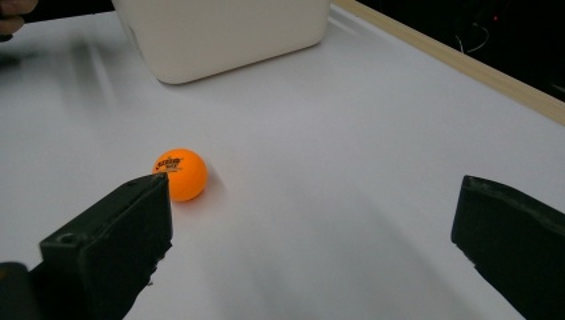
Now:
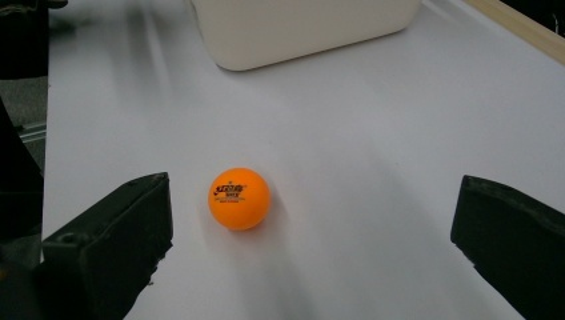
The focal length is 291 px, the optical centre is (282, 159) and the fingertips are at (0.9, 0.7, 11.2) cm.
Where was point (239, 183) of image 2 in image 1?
[176, 157]
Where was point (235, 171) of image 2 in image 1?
[174, 150]
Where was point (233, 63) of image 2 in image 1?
[172, 76]
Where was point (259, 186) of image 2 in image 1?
[195, 160]
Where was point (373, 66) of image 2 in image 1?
[295, 72]
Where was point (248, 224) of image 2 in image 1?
[188, 193]
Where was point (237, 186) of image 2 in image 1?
[175, 159]
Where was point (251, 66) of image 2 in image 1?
[188, 78]
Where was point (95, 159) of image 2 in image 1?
[46, 164]
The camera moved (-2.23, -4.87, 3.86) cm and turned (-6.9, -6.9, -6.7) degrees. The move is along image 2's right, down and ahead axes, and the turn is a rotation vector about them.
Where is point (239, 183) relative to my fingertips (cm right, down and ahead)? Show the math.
In image 1: (176, 157)
Lens distortion: small
Corrected for the turn = (176, 157) rotated by (6.9, 6.9, 6.7) degrees = (216, 112)
Shift in y = 112 - 183 = -71 px
Pixels from centre = 112 - 159 = -47 px
Depth = (focal length · move down - pixels from centre · move ahead) / shift = (291 · (-4.87) - (-47) · 3.86) / (-71) = (-1417.17 - (-181.42)) / (-71) = -1235.75 / (-71) = 17.4 cm
Right of the camera = (x - centre x) · depth / focal length = (239 - 282) · 17.4 / 291 = -2.6 cm
Down from the camera = (y - centre y) · depth / focal length = (183 - 159) · 17.4 / 291 = 1.4 cm
Offset = (right, down, depth) - fingertips = (-2.6, 1.4, 17.4) - (0.9, 0.7, 11.2) = (-3.5, 0.7, 6.2) cm
Between the fingers? no
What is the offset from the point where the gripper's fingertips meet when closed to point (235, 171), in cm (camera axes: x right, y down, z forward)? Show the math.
In image 1: (174, 150)
Lens distortion: small
Corrected for the turn = (174, 150) rotated by (6.9, 6.9, 6.7) degrees = (215, 105)
Shift in y = 105 - 171 = -66 px
Pixels from centre = 105 - 159 = -54 px
Depth = (focal length · move down - pixels from centre · move ahead) / shift = (291 · (-4.87) - (-54) · 3.86) / (-66) = (-1417.17 - (-208.44)) / (-66) = -1208.73 / (-66) = 18.3 cm
Right of the camera = (x - centre x) · depth / focal length = (235 - 282) · 18.3 / 291 = -3.0 cm
Down from the camera = (y - centre y) · depth / focal length = (171 - 159) · 18.3 / 291 = 0.8 cm
Offset = (right, down, depth) - fingertips = (-3.0, 0.8, 18.3) - (0.9, 0.7, 11.2) = (-3.9, 0.1, 7.1) cm
Between the fingers? no
